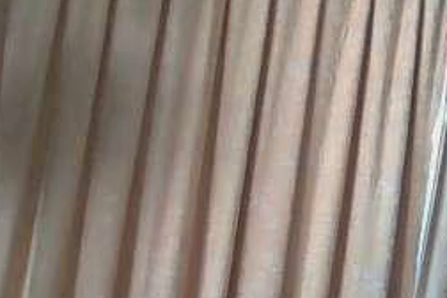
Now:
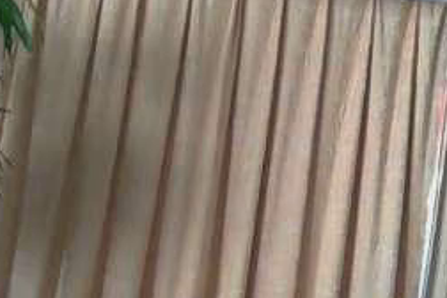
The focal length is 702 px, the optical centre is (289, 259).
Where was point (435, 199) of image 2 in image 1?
[441, 133]
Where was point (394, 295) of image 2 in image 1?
[395, 235]
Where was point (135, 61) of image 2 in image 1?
out of view
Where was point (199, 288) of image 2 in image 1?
[187, 224]
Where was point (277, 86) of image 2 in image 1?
[273, 5]
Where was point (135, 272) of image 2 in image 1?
[119, 206]
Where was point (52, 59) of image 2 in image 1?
out of view
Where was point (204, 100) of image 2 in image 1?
[194, 19]
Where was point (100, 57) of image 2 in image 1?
out of view
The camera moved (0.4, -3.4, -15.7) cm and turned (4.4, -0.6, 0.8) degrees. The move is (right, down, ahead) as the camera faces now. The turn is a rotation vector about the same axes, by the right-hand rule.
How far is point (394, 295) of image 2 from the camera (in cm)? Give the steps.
Match in image 1: (395, 235)
Lens distortion: small
With the camera's turn undone = (395, 235) rotated by (-4.4, 0.6, -0.8) degrees = (403, 287)
Shift in x = 403 - 394 = 9 px, too small to triangulate
Estimated depth ≈ 256.6 cm
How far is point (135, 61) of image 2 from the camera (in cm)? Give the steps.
Match in image 1: out of view, so can't triangulate
Estimated depth ≈ 257.7 cm
